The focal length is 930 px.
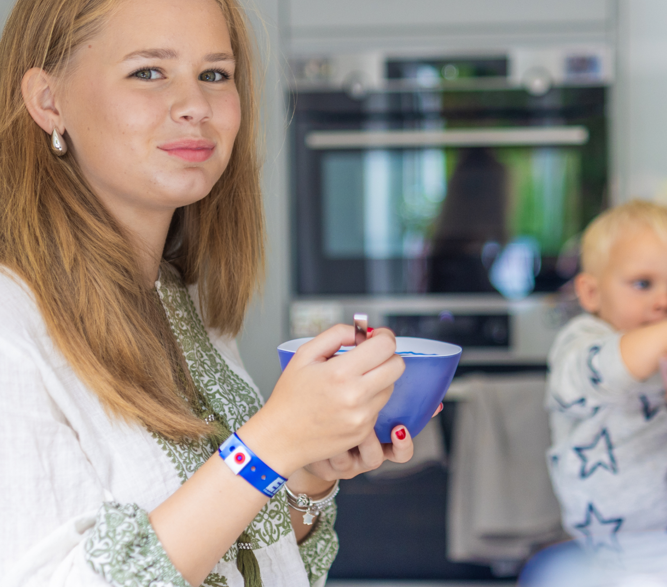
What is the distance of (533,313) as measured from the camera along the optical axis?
2074 millimetres

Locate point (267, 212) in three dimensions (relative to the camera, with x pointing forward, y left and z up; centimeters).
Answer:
(212, 15, 19)

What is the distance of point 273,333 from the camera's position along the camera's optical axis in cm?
214

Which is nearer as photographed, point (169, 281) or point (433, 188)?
point (169, 281)

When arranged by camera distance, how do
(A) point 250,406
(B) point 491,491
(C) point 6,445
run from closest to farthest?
1. (C) point 6,445
2. (A) point 250,406
3. (B) point 491,491

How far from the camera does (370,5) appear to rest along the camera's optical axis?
81.4 inches

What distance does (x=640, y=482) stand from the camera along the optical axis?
4.75 feet

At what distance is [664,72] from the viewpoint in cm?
220

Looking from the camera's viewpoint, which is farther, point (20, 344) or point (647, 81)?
point (647, 81)

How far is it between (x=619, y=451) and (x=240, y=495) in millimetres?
930

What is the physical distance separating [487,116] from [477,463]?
0.77 meters

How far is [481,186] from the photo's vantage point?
2064 mm

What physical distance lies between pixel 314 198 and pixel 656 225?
2.65 feet

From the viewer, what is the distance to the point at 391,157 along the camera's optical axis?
2.08 metres

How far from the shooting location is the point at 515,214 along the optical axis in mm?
2063

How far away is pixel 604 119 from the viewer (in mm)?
2031

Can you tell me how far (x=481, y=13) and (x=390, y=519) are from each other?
1.16 metres

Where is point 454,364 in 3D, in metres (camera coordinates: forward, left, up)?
(0.79, -0.10, -0.06)

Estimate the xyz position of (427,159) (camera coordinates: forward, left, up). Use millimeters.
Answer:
(2070, -211, 301)

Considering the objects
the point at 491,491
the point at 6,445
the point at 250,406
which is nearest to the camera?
the point at 6,445

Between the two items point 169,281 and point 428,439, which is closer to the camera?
point 169,281

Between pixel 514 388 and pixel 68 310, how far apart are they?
4.61 feet

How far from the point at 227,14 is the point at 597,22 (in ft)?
4.25
